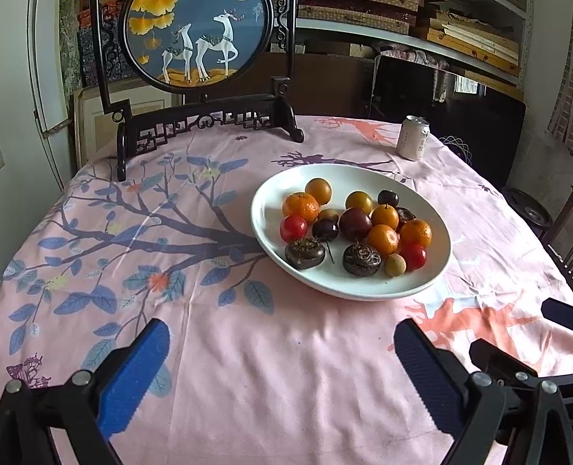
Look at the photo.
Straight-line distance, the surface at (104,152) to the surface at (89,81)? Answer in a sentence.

Taking depth into account, the surface at (104,152) and the surface at (89,81) are 110.0 cm apart.

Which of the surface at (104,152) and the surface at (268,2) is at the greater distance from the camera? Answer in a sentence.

Of the surface at (104,152) and the surface at (268,2), the more remote from the camera is the surface at (104,152).

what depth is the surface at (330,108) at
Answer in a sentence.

The camera is separated from the surface at (330,108) by 118.7 cm.

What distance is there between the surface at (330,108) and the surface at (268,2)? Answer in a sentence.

The actual distance between the surface at (330,108) and the surface at (268,2) is close to 80.5 cm.

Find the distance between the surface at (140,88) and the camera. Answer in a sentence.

Looking through the camera, the surface at (140,88) is about 104.4 cm away.

